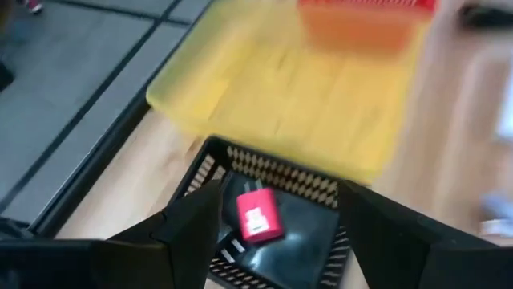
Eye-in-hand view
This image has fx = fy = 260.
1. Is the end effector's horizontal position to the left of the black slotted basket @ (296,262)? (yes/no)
yes
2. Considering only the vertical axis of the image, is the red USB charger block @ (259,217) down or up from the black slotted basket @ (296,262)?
up
